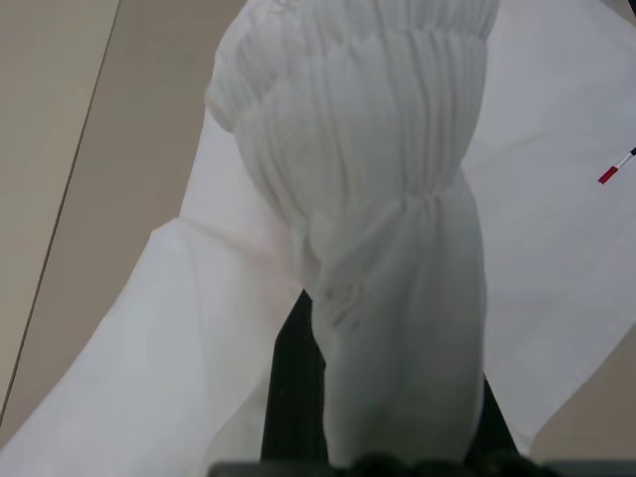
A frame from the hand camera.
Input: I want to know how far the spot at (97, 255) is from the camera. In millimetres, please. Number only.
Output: 242
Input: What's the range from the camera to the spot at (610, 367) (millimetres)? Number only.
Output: 185
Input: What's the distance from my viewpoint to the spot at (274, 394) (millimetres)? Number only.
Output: 69
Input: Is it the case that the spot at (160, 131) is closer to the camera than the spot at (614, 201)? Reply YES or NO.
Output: NO.
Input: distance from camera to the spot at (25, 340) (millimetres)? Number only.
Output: 230
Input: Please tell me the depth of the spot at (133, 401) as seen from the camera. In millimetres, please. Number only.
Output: 206
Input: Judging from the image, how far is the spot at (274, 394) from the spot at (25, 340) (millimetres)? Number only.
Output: 234
